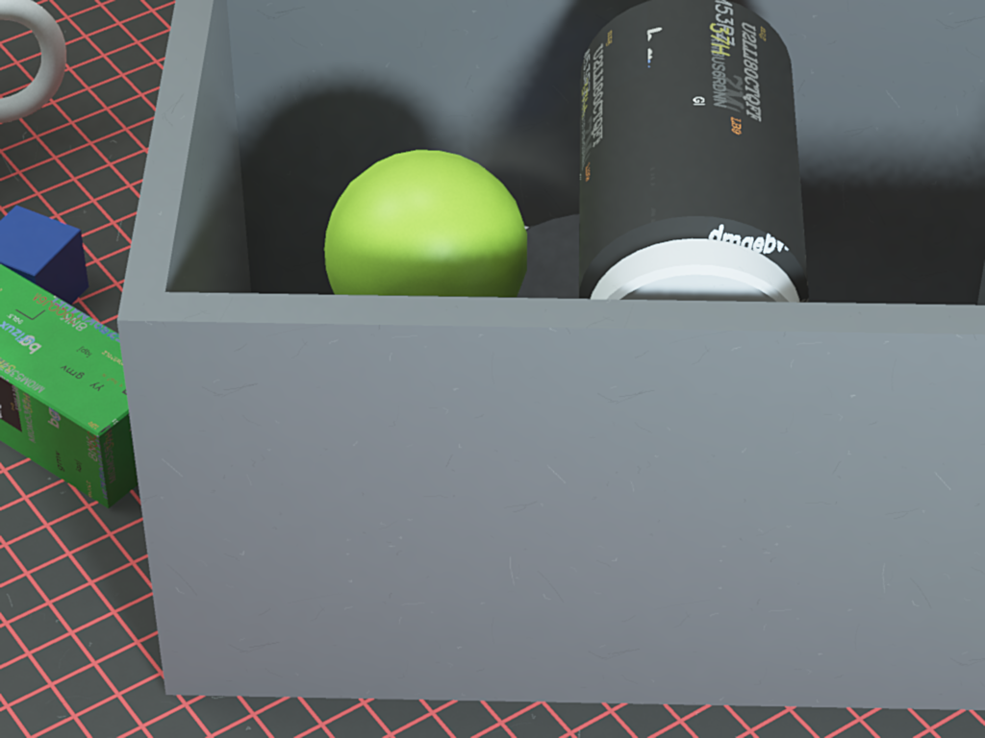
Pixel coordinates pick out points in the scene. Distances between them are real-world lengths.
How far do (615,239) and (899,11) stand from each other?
177mm

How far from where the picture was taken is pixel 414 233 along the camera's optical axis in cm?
85.0

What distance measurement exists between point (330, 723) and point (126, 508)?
0.406 ft

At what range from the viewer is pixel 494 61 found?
95.9 centimetres

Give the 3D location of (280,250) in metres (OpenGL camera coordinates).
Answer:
(-0.079, 0.044, -1.023)

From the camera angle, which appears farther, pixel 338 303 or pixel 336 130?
pixel 336 130

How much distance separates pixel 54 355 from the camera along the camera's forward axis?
38.38 inches

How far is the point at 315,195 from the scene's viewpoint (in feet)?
3.294

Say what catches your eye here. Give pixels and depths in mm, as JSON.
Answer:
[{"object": "jar", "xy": [690, 159], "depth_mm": 833}]

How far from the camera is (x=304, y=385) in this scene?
810 mm

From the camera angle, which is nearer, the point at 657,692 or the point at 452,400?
the point at 452,400

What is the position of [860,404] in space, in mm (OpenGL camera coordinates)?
(109, -10, -809)

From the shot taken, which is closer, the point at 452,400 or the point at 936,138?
the point at 452,400

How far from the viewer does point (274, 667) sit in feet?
2.952

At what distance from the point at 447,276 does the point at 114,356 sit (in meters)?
0.173

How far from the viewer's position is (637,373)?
2.634ft

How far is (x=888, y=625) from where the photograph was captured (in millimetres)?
877

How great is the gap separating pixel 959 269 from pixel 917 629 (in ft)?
0.626
